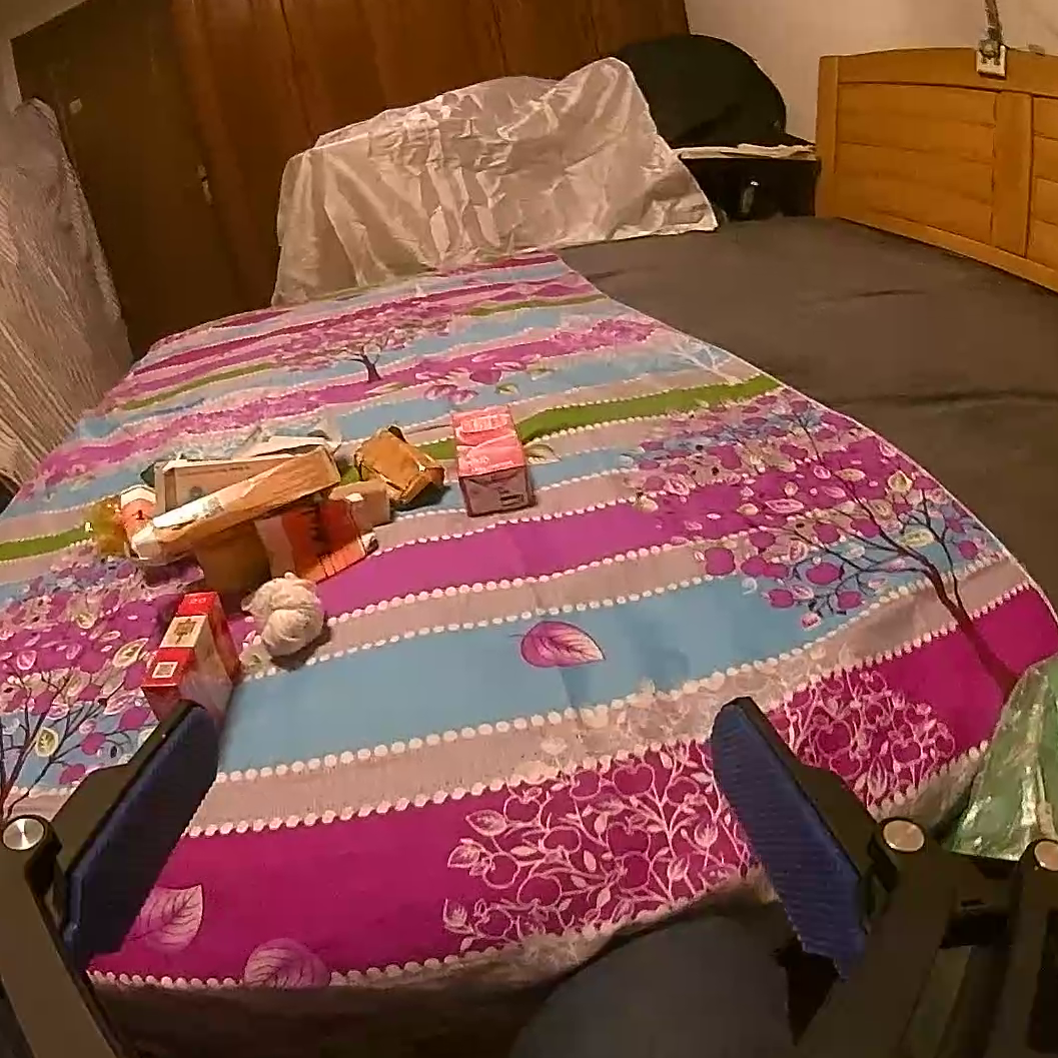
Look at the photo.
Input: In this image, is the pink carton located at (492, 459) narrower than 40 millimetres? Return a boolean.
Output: false
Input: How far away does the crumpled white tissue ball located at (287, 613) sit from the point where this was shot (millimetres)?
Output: 376 millimetres
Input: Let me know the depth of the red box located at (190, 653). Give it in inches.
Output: 12.3 inches
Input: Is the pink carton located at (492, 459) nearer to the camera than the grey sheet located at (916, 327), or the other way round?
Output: the pink carton
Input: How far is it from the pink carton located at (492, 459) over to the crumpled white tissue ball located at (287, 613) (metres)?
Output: 0.217 metres
